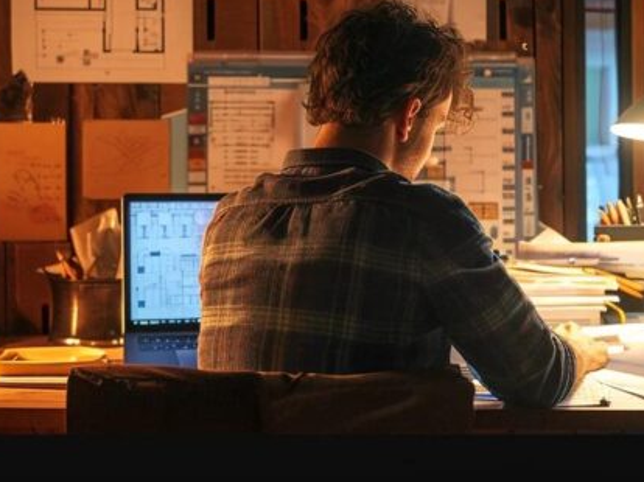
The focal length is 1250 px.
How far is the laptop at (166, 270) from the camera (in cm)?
240.6
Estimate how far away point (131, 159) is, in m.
2.982
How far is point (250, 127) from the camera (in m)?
2.980
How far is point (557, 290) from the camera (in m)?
2.402
